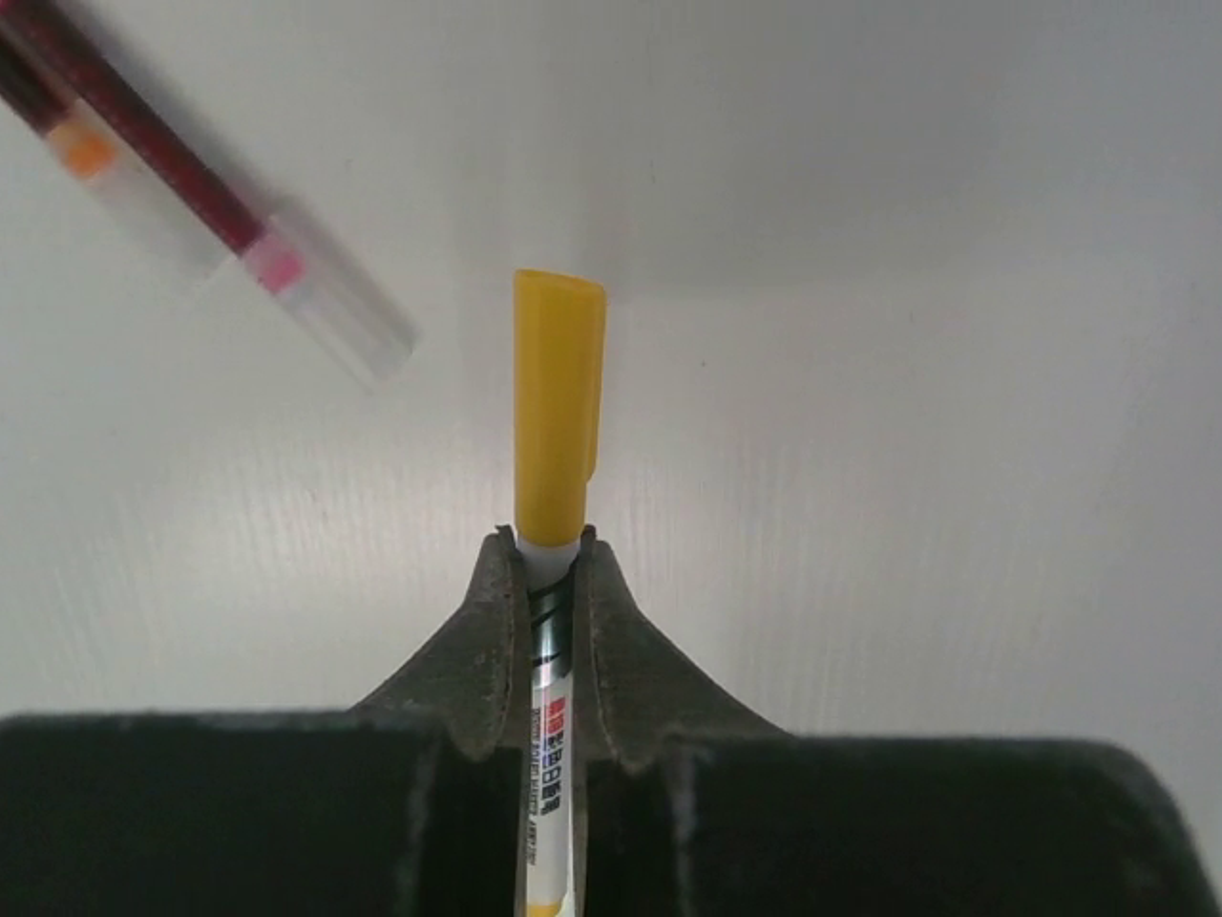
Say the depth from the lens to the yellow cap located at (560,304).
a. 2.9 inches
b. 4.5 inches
b. 4.5 inches
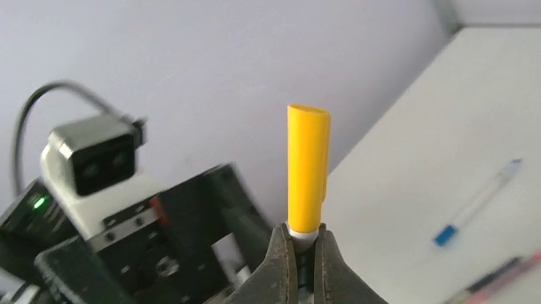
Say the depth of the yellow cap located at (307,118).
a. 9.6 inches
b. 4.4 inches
b. 4.4 inches
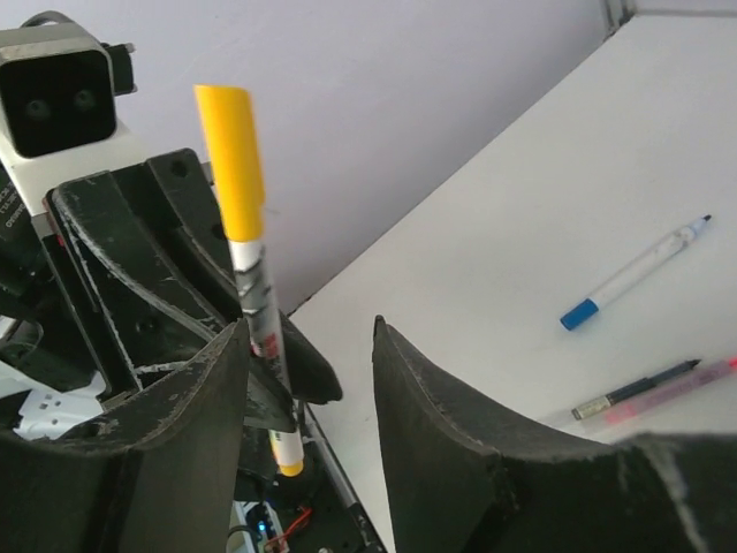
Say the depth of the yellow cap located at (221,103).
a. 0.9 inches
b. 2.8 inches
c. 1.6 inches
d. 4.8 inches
d. 4.8 inches
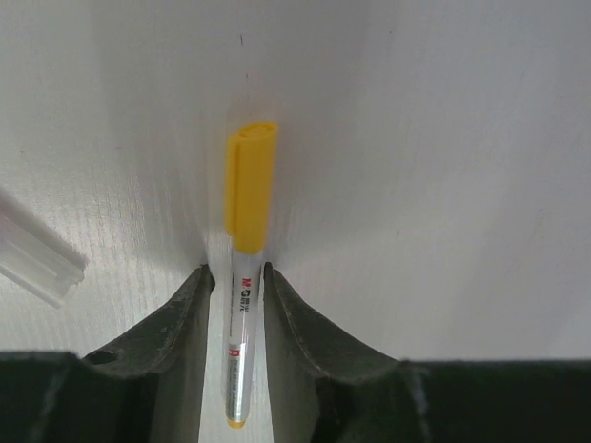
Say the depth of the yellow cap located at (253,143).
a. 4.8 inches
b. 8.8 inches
a. 4.8 inches
